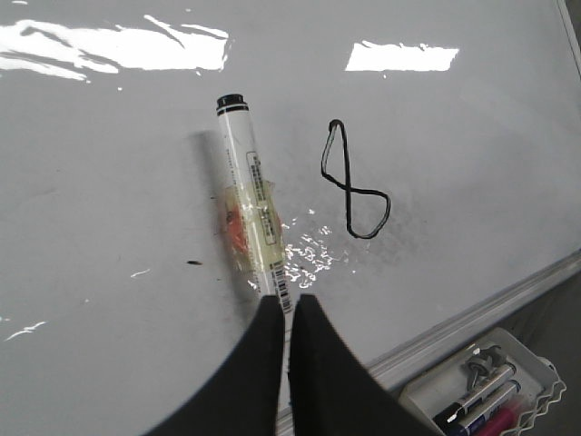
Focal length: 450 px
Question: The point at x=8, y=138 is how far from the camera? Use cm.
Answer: 17.5

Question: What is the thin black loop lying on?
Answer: A pale, shiny flat surface

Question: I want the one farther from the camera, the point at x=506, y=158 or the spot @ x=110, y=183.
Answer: point at x=506, y=158

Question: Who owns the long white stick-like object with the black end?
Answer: I can't tell who owns it from the photo.

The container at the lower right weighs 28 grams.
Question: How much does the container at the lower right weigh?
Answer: 28 grams

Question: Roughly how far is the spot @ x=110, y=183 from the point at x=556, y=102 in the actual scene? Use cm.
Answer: 50.7

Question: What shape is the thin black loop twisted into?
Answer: A figure eight

